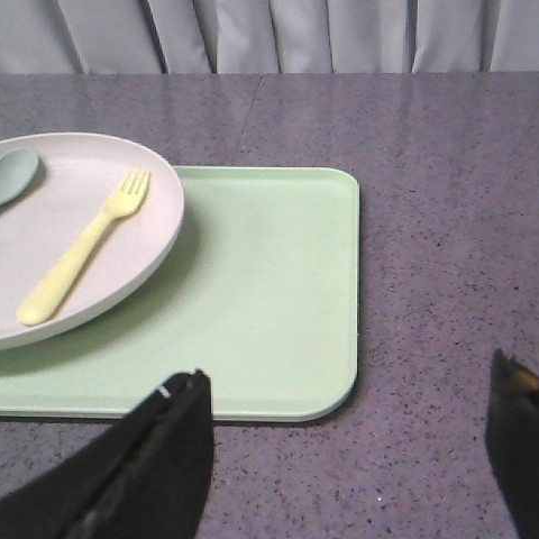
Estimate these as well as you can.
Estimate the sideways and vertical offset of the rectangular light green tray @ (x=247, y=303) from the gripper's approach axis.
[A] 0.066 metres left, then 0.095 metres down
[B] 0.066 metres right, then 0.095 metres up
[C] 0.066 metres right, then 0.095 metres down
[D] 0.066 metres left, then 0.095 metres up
[A] 0.066 metres left, then 0.095 metres down
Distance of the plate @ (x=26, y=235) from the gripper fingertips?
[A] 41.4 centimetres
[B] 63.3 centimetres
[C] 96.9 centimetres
[A] 41.4 centimetres
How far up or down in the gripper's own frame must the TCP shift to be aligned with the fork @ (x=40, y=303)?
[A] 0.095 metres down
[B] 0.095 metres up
[A] 0.095 metres down
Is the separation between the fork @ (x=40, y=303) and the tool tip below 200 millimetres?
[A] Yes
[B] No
[B] No
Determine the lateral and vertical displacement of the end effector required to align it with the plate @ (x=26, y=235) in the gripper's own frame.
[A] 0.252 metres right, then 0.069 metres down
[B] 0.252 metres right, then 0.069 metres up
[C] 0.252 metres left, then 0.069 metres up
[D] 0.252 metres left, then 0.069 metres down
[D] 0.252 metres left, then 0.069 metres down
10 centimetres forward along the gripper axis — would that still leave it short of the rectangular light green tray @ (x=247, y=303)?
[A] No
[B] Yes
[B] Yes
